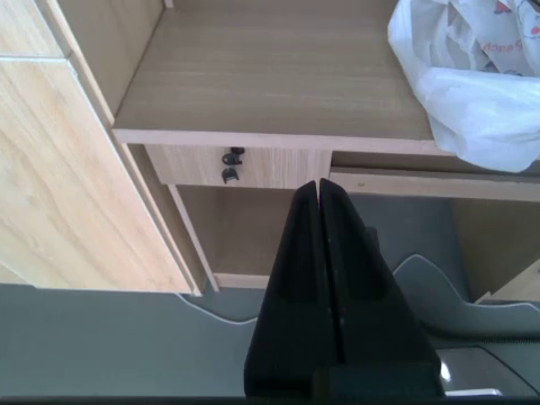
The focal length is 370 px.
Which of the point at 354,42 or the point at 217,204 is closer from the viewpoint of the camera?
the point at 354,42

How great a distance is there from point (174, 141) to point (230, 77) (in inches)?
5.76

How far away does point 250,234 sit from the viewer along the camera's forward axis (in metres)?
1.128

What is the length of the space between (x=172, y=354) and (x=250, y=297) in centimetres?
27.0

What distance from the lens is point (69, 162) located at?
2.041 feet

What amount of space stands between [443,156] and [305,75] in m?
0.264

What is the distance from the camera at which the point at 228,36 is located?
0.682m

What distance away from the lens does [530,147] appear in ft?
1.595

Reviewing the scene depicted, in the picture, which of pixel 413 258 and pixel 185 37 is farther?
pixel 413 258

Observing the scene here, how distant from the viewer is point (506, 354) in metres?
1.024

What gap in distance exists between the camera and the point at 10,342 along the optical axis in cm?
108.9

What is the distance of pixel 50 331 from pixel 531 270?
4.295 feet

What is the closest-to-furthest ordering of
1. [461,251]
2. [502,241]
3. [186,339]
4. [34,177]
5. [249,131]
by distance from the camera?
[249,131]
[34,177]
[502,241]
[186,339]
[461,251]

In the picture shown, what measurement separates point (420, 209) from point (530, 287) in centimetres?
42.2

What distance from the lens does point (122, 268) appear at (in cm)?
94.3

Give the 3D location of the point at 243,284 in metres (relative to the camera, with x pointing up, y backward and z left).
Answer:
(-0.244, -1.114, 0.080)

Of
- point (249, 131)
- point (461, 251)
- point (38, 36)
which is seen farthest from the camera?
point (461, 251)

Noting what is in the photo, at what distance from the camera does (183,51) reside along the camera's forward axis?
2.147 feet

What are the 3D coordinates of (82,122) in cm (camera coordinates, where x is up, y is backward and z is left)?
(11.5, -54.5, 26.9)

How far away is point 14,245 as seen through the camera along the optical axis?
88.4cm

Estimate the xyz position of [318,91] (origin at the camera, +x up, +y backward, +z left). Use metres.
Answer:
(0.174, -0.591, -0.076)

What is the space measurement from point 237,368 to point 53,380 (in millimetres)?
502

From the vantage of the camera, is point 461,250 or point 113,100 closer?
point 113,100
